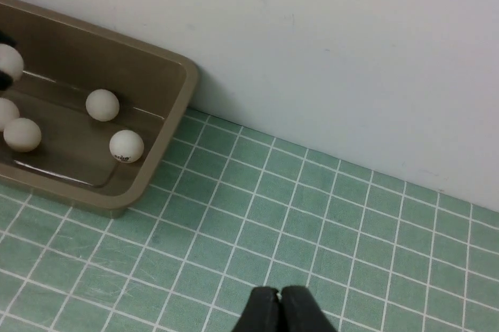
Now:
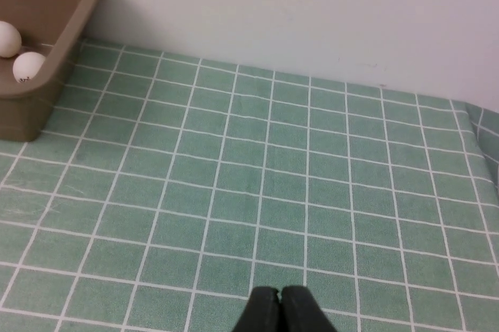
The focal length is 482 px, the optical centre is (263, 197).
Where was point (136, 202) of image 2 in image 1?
[195, 295]
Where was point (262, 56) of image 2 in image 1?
[332, 146]
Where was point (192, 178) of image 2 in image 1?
[246, 275]
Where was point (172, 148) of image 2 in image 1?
[233, 239]
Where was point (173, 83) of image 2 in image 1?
[245, 164]
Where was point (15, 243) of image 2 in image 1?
[94, 324]
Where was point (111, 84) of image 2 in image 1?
[191, 160]
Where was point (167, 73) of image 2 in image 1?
[242, 152]
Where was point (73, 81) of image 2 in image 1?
hidden
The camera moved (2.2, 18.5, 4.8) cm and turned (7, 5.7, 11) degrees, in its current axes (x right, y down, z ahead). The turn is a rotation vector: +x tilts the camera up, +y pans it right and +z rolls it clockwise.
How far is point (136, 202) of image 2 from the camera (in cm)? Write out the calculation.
Same point in image 1: (195, 295)
Lens distortion: small
Without the rotation = (195, 295) rotated by (-7, -5.7, -11) degrees = (169, 377)
Disparity in y = 377 - 202 = 175 px
Pixels from centre = 377 - 197 = 180 px
Depth = (focal length · move down - pixels from centre · move ahead) / disparity = (482 · 18.5 - 180 · 4.8) / 175 = (8917 - 864) / 175 = 8053 / 175 = 46.0 cm
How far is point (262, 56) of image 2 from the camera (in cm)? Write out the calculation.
Same point in image 1: (332, 146)
Lens distortion: small
Without the rotation = (332, 146) rotated by (-7, -5.7, -11) degrees = (278, 197)
Disparity in y = 197 - 56 = 141 px
Pixels from centre = 197 - 197 = 0 px
Depth = (focal length · move down - pixels from centre · move ahead) / disparity = (482 · 18.5 - 0 · 4.8) / 141 = (8917 - 0) / 141 = 8917 / 141 = 63.2 cm
